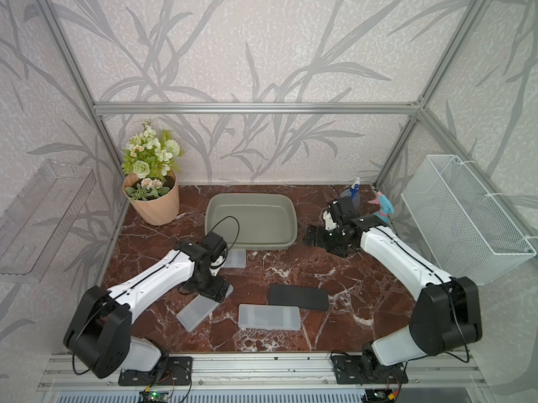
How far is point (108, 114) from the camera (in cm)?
99.5
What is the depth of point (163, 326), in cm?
83.3
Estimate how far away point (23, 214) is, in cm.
68.2
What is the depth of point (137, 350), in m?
0.55
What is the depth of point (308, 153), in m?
1.15
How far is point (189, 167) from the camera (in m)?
1.20
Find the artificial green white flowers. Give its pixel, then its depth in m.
(149, 158), 0.919 m
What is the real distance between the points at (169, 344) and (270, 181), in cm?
78.5
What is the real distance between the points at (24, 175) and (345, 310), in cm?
102.5
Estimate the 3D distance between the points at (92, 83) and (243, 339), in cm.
98.7
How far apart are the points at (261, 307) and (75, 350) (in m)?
0.55
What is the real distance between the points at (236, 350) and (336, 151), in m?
0.88
